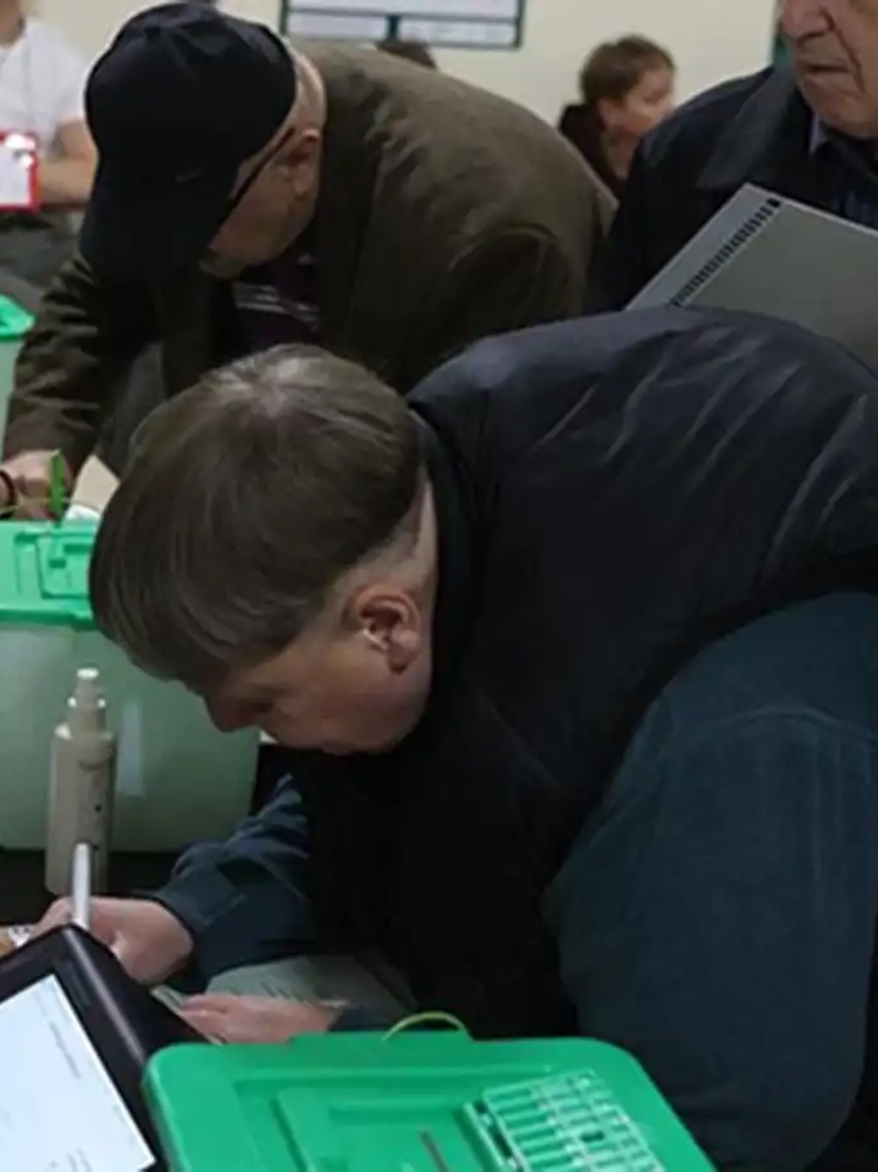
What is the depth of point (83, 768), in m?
1.312
